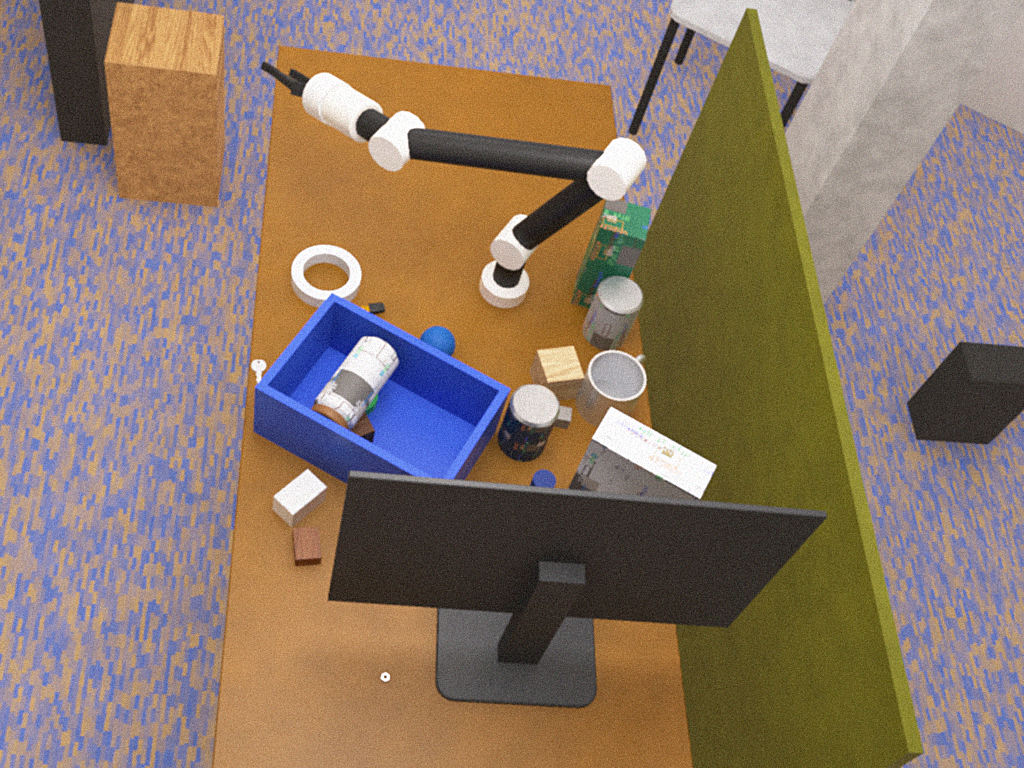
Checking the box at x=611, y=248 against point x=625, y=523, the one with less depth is point x=625, y=523.
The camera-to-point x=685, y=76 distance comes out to 3.81 metres.
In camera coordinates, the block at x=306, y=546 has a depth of 1.66 metres.
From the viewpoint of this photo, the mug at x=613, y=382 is 1.93 metres away.
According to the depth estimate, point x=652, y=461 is 1.59 metres from the camera.
